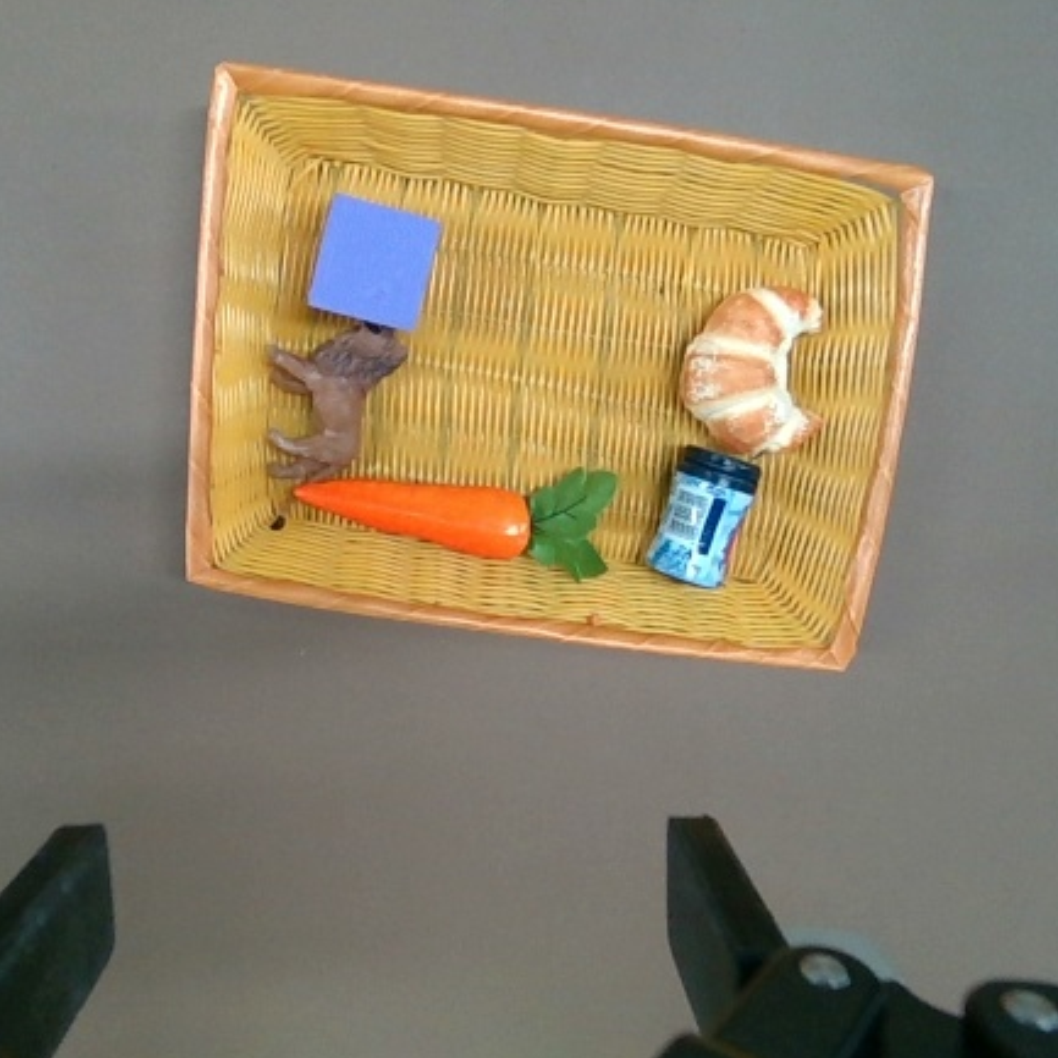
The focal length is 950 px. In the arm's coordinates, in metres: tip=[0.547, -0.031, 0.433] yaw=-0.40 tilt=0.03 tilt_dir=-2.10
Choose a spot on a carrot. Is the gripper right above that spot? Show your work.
Carrot: pixel (423, 514)
Where the gripper would land: (433, 488)
Gap right in the image: about -0.006 m
Gap up in the image: about -0.013 m
Image right, in the arm's axes = (cos(yaw), sin(yaw)) = (cos(-0.40), sin(-0.40)) = (0.921, -0.389)
Image up, in the arm's axes = (-sin(yaw), cos(yaw)) = (0.389, 0.921)
Move = gap right * image right + gap up * image up = -0.006 * (0.921, -0.389) + (-0.013) * (0.389, 0.921) = (-0.011, -0.010) m
New position = tip + move = (0.547, -0.031) + (-0.011, -0.010) = (0.536, -0.041) m
Length of the move = sqrt((-0.011)^2 + (-0.010)^2) = 0.015 m
Lined up (within 0.02 m)? 0.015 < 0.02, so yes
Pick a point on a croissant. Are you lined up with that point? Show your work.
Croissant: pixel (753, 370)
Where the gripper would land: (433, 488)
Gap right in the image: about 0.183 m
Gap up in the image: about 0.070 m
Image right, in the arm's axes = (cos(yaw), sin(yaw)) = (cos(-0.40), sin(-0.40)) = (0.921, -0.389)
Image up, in the arm's axes = (-sin(yaw), cos(yaw)) = (0.389, 0.921)
Move = gap right * image right + gap up * image up = 0.183 * (0.921, -0.389) + 0.070 * (0.389, 0.921) = (0.196, -0.007) m
New position = tip + move = (0.547, -0.031) + (0.196, -0.007) = (0.743, -0.038) m
Length of the move = sqrt(0.196^2 + (-0.007)^2) = 0.196 m
Lined up (within 0.02 m)? 0.196 >= 0.02, so no
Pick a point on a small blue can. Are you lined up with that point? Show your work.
Small blue can: pixel (704, 516)
Where the gripper would land: (433, 488)
Gap right in the image: about 0.158 m
Gap up in the image: about -0.015 m
Image right, in the arm's axes = (cos(yaw), sin(yaw)) = (cos(-0.40), sin(-0.40)) = (0.921, -0.389)
Image up, in the arm's axes = (-sin(yaw), cos(yaw)) = (0.389, 0.921)
Move = gap right * image right + gap up * image up = 0.158 * (0.921, -0.389) + (-0.015) * (0.389, 0.921) = (0.140, -0.075) m
New position = tip + move = (0.547, -0.031) + (0.140, -0.075) = (0.687, -0.106) m
Length of the move = sqrt(0.140^2 + (-0.075)^2) = 0.159 m
Lined up (within 0.02 m)? 0.159 >= 0.02, so no
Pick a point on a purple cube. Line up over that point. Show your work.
Purple cube: pixel (375, 262)
Where the gripper would land: (433, 488)
Gap right in the image: about -0.029 m
Gap up in the image: about 0.130 m
Image right, in the arm's axes = (cos(yaw), sin(yaw)) = (cos(-0.40), sin(-0.40)) = (0.921, -0.389)
Image up, in the arm's axes = (-sin(yaw), cos(yaw)) = (0.389, 0.921)
Move = gap right * image right + gap up * image up = -0.029 * (0.921, -0.389) + 0.130 * (0.389, 0.921) = (0.024, 0.131) m
New position = tip + move = (0.547, -0.031) + (0.024, 0.131) = (0.571, 0.100) m
Length of the move = sqrt(0.024^2 + 0.131^2) = 0.133 m
Lined up before the move (within 0.02 m)? 0.133 >= 0.02, so no
